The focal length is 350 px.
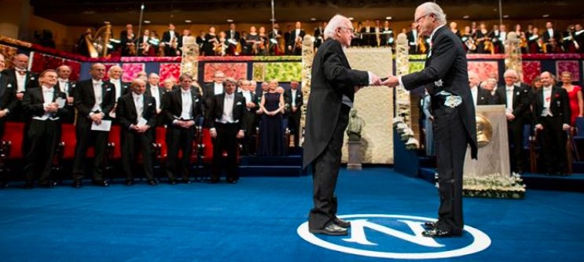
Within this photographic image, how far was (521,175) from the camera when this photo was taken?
499 cm

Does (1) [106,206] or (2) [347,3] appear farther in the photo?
(2) [347,3]

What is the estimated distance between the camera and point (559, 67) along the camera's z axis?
11148mm

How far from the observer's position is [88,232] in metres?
2.10

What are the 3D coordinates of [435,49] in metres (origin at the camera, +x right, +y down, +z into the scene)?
(0.90, -0.51, 2.16)

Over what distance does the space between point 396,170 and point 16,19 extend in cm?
1582

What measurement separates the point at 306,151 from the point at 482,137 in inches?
107

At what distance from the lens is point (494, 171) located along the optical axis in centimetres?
400

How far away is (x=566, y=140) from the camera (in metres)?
5.06

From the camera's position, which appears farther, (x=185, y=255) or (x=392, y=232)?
(x=392, y=232)

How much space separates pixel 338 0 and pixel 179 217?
536 inches

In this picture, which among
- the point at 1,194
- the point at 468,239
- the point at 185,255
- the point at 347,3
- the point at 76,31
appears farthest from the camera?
the point at 76,31

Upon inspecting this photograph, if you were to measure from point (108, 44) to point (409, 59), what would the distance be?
10.5m

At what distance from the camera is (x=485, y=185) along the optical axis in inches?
151

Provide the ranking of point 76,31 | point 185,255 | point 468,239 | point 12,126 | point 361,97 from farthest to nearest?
point 76,31, point 361,97, point 12,126, point 468,239, point 185,255

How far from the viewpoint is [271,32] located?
1325cm

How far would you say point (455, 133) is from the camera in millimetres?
2143

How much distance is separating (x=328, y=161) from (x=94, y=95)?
388cm

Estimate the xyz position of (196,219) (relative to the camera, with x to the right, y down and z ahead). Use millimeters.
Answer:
(-687, 642, 2508)

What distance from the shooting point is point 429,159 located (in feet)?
20.2

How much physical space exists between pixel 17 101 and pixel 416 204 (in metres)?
5.00

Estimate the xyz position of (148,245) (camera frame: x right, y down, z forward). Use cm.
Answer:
(-76, 61, 184)

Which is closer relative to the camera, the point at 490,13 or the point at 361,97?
the point at 361,97
